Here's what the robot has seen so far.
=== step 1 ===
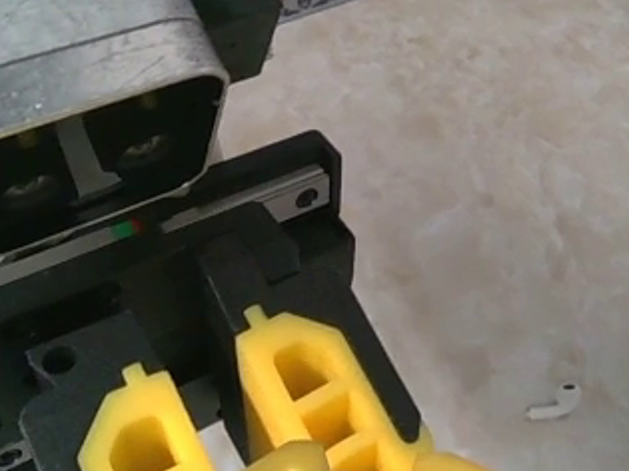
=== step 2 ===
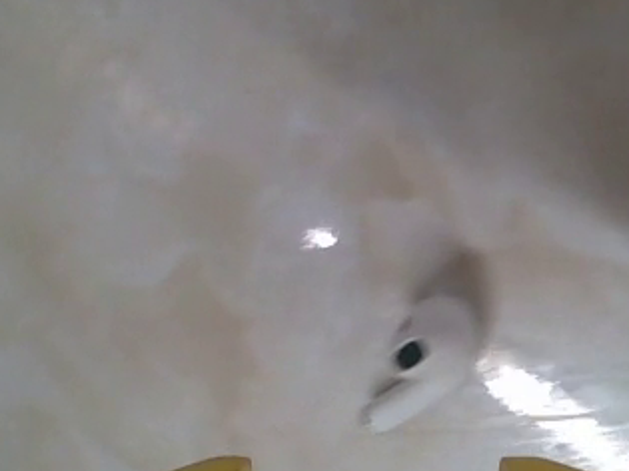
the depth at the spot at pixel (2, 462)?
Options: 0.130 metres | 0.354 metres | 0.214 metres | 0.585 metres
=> 0.214 metres
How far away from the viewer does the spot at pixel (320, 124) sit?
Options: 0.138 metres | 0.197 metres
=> 0.138 metres
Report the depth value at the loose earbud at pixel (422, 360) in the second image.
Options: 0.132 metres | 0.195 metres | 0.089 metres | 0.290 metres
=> 0.132 metres
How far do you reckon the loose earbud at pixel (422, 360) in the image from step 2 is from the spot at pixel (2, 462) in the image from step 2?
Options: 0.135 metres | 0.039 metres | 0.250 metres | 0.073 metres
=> 0.135 metres
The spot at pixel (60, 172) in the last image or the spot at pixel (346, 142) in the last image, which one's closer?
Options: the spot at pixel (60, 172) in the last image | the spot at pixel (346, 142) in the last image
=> the spot at pixel (346, 142) in the last image
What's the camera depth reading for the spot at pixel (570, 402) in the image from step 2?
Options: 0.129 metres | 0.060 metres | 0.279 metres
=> 0.129 metres
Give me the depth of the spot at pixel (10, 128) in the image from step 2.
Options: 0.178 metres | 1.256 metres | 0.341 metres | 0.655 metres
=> 0.178 metres
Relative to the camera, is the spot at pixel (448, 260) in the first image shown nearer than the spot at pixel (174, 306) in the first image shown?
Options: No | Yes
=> No
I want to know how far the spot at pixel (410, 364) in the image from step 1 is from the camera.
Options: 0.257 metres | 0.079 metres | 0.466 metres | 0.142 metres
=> 0.466 metres
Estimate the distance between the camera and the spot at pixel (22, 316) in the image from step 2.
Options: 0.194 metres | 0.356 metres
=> 0.194 metres
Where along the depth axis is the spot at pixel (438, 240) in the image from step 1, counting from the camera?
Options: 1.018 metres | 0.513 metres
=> 0.513 metres
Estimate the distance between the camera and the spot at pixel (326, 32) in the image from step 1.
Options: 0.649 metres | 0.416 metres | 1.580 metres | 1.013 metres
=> 0.649 metres
